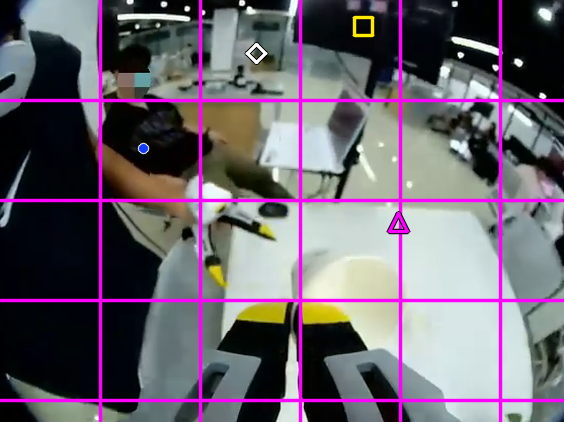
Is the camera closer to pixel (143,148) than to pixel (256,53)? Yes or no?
Yes
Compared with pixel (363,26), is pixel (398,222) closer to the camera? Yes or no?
No
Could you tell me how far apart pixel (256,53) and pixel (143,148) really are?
Looks like 5.677 metres.
